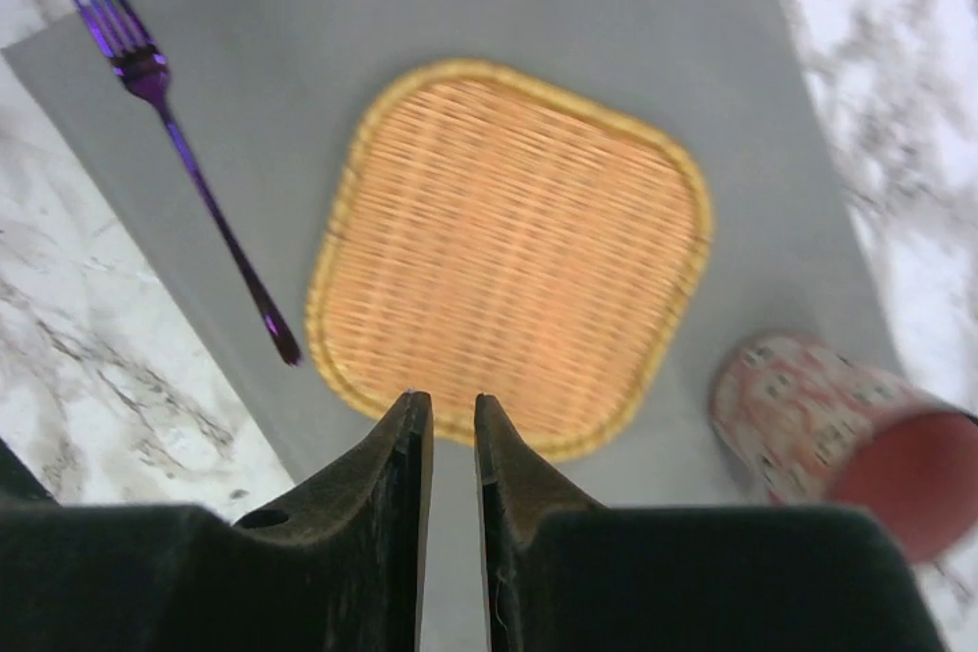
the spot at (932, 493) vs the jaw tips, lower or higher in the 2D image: lower
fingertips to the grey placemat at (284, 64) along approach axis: 21.4 centimetres
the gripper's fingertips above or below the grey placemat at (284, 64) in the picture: below
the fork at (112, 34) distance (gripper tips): 27.1 centimetres
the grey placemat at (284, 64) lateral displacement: 9.0 centimetres left
